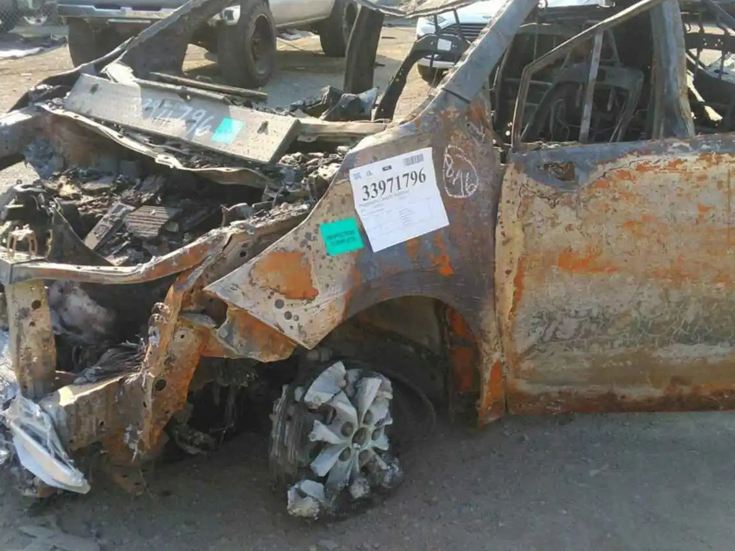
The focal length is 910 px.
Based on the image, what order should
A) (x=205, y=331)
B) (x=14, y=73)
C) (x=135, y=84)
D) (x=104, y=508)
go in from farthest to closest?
(x=14, y=73)
(x=135, y=84)
(x=104, y=508)
(x=205, y=331)

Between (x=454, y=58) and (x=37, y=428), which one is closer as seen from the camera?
(x=37, y=428)

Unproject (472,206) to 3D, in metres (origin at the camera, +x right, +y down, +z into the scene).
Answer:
(0.34, -0.23, 3.00)

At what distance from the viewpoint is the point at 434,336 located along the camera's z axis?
3337 mm

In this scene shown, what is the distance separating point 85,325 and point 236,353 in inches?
30.6

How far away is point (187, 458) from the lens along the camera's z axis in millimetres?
3458

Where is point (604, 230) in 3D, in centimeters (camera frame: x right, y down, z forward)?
(81, -16, 312)

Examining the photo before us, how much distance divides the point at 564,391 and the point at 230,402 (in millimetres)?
1206

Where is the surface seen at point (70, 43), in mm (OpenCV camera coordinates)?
(-3374, -2634, 10163)

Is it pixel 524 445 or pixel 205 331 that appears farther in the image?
pixel 524 445

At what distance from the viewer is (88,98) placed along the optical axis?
159 inches

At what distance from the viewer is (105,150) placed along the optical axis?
399cm

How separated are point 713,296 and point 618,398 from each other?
499 mm

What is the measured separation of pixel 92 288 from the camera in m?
3.18

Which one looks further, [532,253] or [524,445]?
[524,445]

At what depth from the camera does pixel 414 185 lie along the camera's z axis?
9.50 feet

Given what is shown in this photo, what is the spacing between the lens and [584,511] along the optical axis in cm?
327

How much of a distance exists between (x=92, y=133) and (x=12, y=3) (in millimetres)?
11346

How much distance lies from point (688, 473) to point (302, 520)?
150 cm

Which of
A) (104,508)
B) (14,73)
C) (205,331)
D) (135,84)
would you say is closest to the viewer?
(205,331)

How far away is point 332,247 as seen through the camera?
2769mm

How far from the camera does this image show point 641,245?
3164mm

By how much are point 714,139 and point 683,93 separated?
0.44 meters
